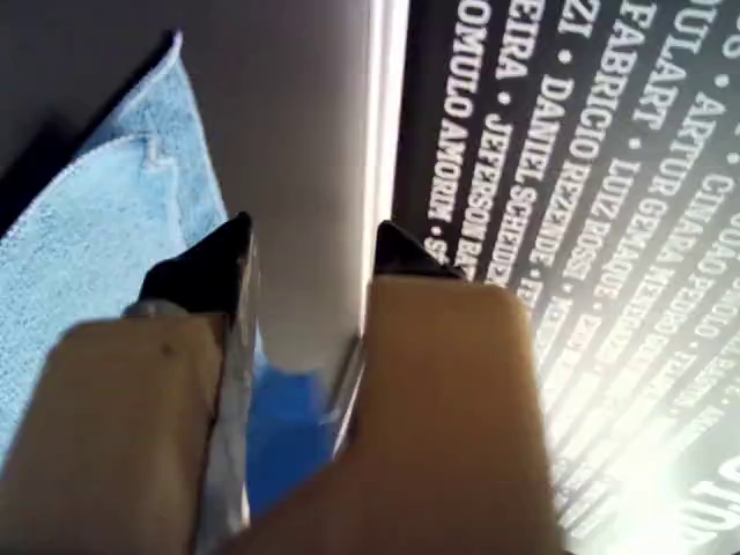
**Question:** What distance is there between the surface at column 578, row 37 and the surface at column 719, row 89?
**Answer:** 13.0 cm

**Question:** Looking at this photo, what's the depth of the surface at column 690, row 87?
**Answer:** 52.4 cm

**Question:** how about the surface at column 719, row 89, is it farther than 80 cm from the camera
**Answer:** no

**Question:** What's the distance from my viewpoint to the surface at column 722, row 147?
**Answer:** 55.9 cm

**Question:** Quick one: depth of the surface at column 609, row 26?
**Answer:** 50.2 cm

